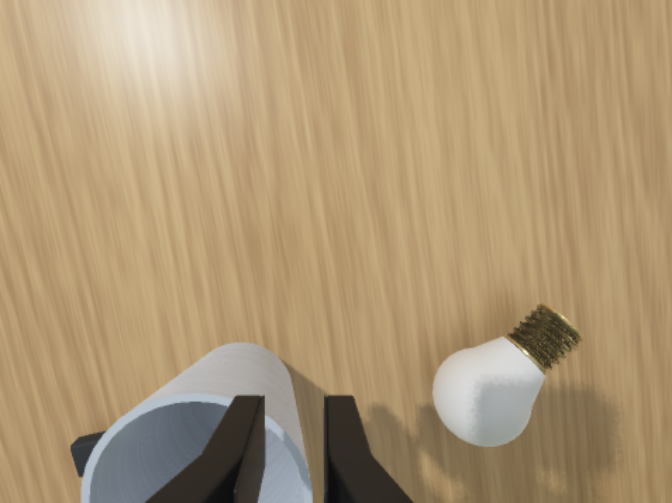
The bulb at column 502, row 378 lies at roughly 0.184 m from the camera.
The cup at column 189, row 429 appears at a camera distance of 0.205 m.
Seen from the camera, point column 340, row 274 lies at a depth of 0.214 m.
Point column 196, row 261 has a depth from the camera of 0.209 m.
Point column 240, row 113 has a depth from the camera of 0.200 m.
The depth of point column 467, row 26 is 0.200 m.
